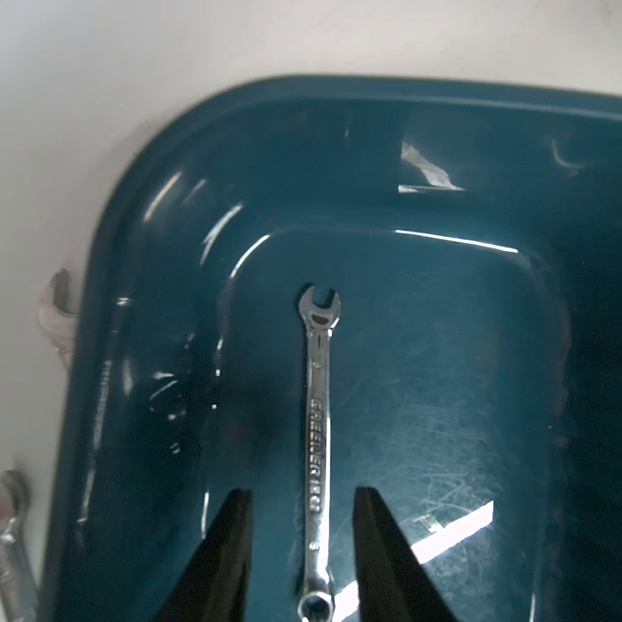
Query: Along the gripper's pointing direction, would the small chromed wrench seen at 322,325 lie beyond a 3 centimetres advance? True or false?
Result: True.
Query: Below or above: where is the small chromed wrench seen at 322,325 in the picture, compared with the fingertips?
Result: Above.
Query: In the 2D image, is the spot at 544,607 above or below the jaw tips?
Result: Below.
